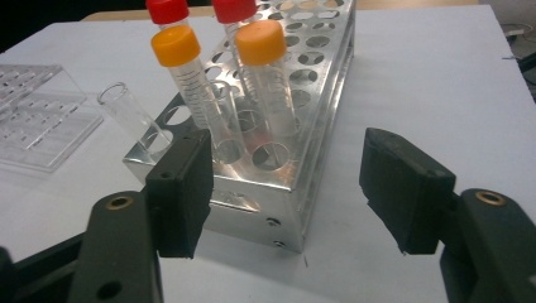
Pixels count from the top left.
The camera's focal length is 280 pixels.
the orange cap at (173,43) how wide 2.0 cm.
What distance separates the orange cap at (173,43) from the red cap at (172,13)? 3.7 cm.
Estimate the camera's range to the red cap at (172,13). 14.7 cm.
